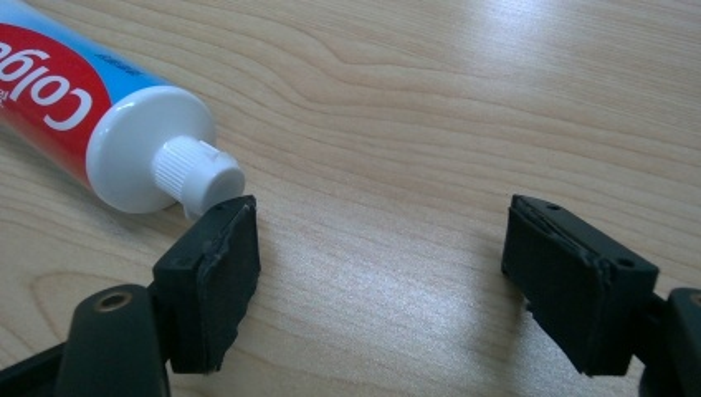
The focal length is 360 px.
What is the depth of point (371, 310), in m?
0.102
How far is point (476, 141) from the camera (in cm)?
13.0
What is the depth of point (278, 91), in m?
0.143
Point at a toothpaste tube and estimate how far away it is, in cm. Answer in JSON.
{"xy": [119, 126], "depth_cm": 8.7}
